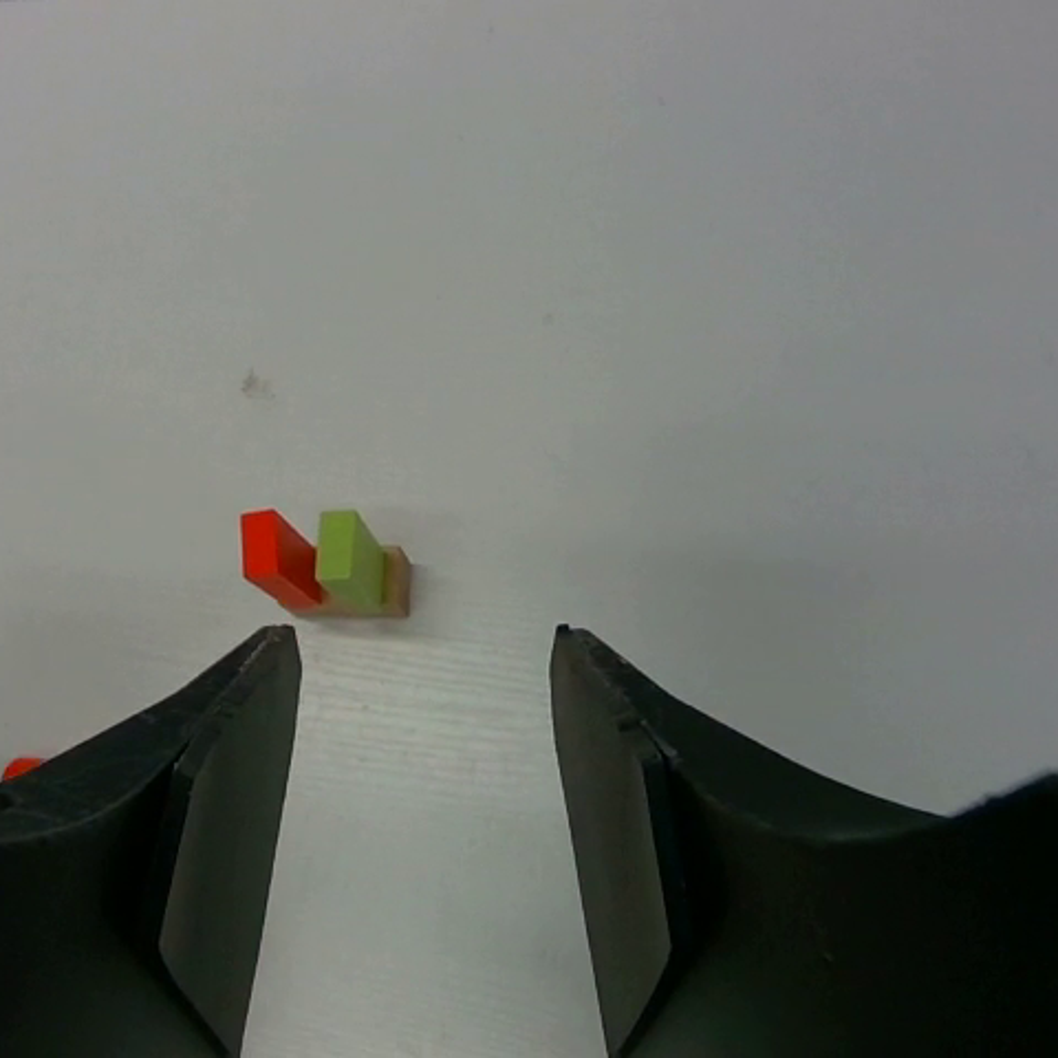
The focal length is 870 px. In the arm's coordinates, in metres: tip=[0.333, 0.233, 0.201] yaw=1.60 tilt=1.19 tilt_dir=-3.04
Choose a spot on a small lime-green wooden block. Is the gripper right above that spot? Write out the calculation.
Small lime-green wooden block: pixel (347, 556)
Spot straight below the gripper: (522, 746)
Gap right in the image: about -0.052 m
Gap up in the image: about 0.059 m
Image right, in the arm's axes = (cos(yaw), sin(yaw)) = (cos(1.60), sin(1.60)) = (-0.029, 1.000)
Image up, in the arm's axes = (-sin(yaw), cos(yaw)) = (-1.000, -0.029)
Move = gap right * image right + gap up * image up = -0.052 * (-0.029, 1.000) + 0.059 * (-1.000, -0.029) = (-0.057, -0.054) m
Goal = tip + move = (0.333, 0.233) + (-0.057, -0.054) = (0.276, 0.179) m
Distance to move = sqrt((-0.057)^2 + (-0.054)^2) = 0.079 m
Lined up (within 0.02 m)? 0.079 >= 0.02, so no
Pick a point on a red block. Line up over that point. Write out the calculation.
Red block: pixel (278, 556)
Spot straight below the gripper: (522, 746)
Gap right in the image: about -0.077 m
Gap up in the image: about 0.060 m
Image right, in the arm's axes = (cos(yaw), sin(yaw)) = (cos(1.60), sin(1.60)) = (-0.029, 1.000)
Image up, in the arm's axes = (-sin(yaw), cos(yaw)) = (-1.000, -0.029)
Move = gap right * image right + gap up * image up = -0.077 * (-0.029, 1.000) + 0.060 * (-1.000, -0.029) = (-0.058, -0.079) m
Goal = tip + move = (0.333, 0.233) + (-0.058, -0.079) = (0.275, 0.154) m
Distance to move = sqrt((-0.058)^2 + (-0.079)^2) = 0.098 m
Lined up already (within 0.02 m)? 0.098 >= 0.02, so no
